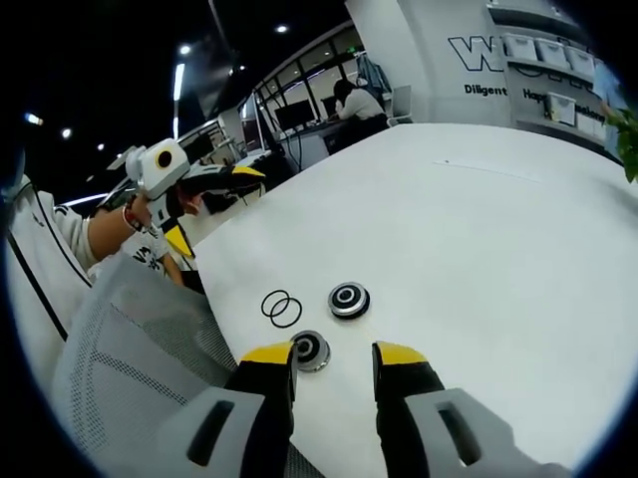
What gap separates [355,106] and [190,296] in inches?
86.97

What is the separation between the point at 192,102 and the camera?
2898 millimetres

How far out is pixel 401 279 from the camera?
0.23 meters

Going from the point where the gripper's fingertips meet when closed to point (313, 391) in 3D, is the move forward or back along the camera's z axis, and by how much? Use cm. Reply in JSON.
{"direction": "forward", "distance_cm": 3.6}

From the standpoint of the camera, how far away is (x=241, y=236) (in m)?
0.48

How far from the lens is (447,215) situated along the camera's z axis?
0.953ft

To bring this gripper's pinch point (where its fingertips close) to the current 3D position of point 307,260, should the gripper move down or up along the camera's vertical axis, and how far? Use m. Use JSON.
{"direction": "up", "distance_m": 0.038}

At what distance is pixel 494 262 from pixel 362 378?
0.20 metres

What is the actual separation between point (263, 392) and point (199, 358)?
0.22m

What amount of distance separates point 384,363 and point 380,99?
102.68 inches

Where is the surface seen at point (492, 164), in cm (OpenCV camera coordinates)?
(40.1, -19.5, 36.8)

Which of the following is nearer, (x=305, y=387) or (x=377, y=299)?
(x=305, y=387)

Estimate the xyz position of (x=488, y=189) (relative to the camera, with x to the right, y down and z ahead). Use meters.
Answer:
(0.304, -0.104, 0.303)

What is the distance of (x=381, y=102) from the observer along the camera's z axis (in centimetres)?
197.0

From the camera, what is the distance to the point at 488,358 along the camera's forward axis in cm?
12.3

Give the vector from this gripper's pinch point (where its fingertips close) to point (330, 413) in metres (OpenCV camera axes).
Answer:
(-0.002, 0.084, 0.014)

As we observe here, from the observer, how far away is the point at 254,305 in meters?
0.28

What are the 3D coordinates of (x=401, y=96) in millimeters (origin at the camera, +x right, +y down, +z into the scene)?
(805, -1631, 1786)

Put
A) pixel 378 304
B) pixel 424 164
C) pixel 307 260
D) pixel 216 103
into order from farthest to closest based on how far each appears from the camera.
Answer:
pixel 216 103
pixel 424 164
pixel 307 260
pixel 378 304

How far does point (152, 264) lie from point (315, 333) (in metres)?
1.06

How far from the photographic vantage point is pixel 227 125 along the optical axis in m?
3.98

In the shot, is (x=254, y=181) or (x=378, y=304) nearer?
(x=378, y=304)

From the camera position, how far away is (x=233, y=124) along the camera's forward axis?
4020 mm

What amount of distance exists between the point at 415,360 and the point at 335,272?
0.694 ft

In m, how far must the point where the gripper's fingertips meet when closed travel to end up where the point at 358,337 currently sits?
0.08

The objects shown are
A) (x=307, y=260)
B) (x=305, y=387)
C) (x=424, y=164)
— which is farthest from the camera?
(x=424, y=164)

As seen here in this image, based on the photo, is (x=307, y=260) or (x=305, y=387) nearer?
(x=305, y=387)
